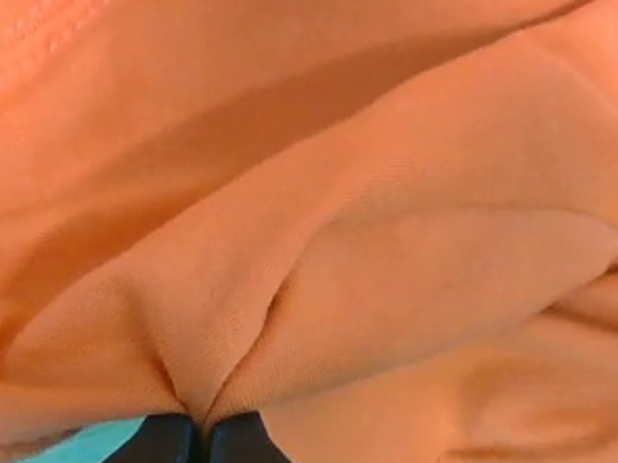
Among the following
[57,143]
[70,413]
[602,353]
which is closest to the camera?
[70,413]

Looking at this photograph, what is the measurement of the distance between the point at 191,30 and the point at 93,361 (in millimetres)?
69

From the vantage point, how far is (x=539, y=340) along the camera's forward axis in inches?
7.32

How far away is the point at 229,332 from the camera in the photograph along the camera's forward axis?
134mm

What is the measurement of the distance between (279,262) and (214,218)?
1.5 centimetres

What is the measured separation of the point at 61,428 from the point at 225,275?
41mm

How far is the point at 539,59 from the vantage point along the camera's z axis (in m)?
0.175

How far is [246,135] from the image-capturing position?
0.175 metres

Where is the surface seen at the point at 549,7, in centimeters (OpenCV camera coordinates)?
(5.2, -4.9, 18.7)

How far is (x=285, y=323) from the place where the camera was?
0.457 ft

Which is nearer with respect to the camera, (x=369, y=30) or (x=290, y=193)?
(x=290, y=193)

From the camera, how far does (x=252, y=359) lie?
136mm

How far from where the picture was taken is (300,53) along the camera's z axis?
0.574 ft

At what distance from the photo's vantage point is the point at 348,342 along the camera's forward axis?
14.5 centimetres

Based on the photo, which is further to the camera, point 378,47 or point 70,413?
point 378,47

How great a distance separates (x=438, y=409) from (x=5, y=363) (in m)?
0.106

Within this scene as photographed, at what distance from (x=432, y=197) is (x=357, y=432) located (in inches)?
2.76

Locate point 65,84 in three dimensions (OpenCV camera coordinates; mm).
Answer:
(-48, -29, 161)

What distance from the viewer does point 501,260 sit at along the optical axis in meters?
0.161

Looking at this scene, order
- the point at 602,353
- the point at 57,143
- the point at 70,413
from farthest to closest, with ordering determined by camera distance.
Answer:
the point at 602,353, the point at 57,143, the point at 70,413

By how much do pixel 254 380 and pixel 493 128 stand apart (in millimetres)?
72

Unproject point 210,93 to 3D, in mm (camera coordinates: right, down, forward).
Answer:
(-21, -29, 172)
